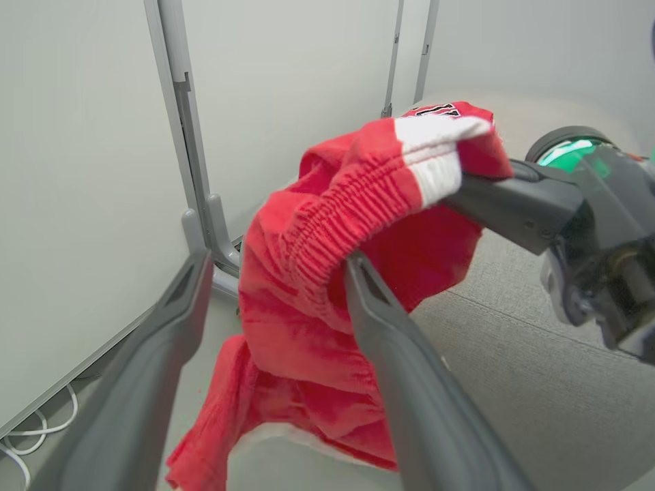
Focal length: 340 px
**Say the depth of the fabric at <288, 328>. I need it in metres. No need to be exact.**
Roughly 0.14 m from the viewpoint.

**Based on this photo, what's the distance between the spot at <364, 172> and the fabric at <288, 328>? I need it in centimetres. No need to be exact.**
My estimate is 7 cm.

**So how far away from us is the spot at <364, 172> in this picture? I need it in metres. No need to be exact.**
0.10 m or so.

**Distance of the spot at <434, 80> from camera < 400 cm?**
yes

